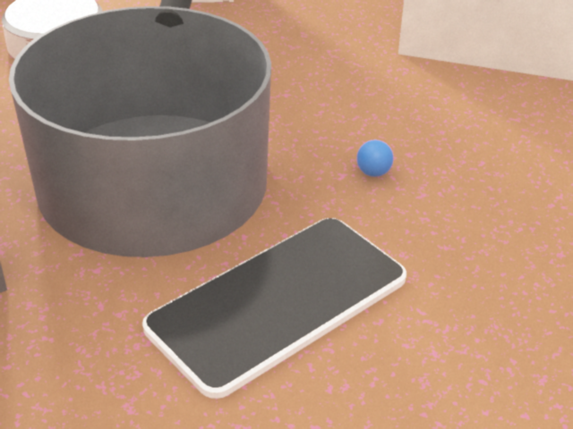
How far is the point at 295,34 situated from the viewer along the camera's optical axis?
2.741 ft

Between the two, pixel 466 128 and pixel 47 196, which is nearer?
pixel 47 196

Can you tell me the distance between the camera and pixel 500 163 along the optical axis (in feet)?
2.257

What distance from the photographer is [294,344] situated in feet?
1.750

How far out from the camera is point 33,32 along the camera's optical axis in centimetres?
75.9

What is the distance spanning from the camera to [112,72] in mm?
690

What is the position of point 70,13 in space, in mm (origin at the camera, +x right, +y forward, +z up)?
(-185, 784, 172)

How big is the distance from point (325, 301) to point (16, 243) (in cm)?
21.1

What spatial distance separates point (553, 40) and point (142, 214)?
1.288ft

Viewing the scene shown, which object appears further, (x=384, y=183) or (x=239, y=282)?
(x=384, y=183)

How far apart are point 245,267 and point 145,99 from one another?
7.76 inches

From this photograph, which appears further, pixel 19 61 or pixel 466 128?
pixel 466 128

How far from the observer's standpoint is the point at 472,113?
0.740 metres

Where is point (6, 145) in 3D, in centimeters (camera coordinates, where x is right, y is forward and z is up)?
(-21.1, 69.4, 5.2)

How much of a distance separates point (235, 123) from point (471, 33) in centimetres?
30.3

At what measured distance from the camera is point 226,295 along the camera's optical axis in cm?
56.3

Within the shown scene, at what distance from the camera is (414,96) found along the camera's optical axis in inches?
29.81
